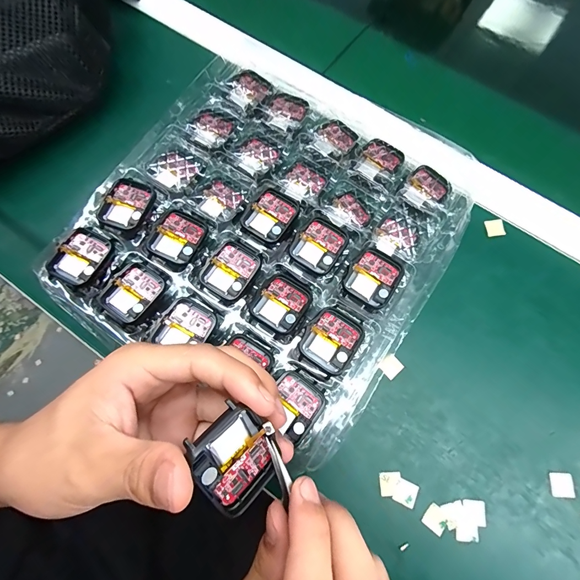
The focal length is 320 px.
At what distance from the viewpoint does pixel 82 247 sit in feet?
0.822

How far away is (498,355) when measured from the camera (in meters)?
0.255

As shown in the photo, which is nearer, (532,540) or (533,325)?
(532,540)

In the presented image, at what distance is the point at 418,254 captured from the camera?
0.258m

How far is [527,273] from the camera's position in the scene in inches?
10.79

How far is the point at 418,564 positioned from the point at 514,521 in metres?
0.075

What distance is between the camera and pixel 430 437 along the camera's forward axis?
241 millimetres

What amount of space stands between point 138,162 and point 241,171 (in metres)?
0.090

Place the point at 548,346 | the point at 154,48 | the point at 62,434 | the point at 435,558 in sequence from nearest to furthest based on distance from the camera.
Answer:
the point at 62,434, the point at 435,558, the point at 548,346, the point at 154,48

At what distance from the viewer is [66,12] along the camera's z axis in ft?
0.877

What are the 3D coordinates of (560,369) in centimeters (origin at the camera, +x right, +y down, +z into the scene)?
(21.2, 6.2, 25.1)

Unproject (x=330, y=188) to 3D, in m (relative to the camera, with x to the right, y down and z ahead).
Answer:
(0.035, -0.088, 0.279)

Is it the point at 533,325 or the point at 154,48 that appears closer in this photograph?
the point at 533,325

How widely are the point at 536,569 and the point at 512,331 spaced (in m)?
0.162

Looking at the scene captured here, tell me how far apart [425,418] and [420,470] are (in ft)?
0.118

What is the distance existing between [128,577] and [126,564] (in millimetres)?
11

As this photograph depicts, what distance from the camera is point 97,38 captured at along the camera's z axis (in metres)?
0.292

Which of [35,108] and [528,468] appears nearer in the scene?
[528,468]

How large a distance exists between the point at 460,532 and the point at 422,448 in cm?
5.7

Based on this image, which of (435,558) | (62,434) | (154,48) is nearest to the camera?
(62,434)

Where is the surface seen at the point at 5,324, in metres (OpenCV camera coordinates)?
(-0.835, 0.101, 0.942)

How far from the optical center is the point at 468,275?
27.4cm

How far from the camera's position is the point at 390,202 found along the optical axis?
10.76 inches
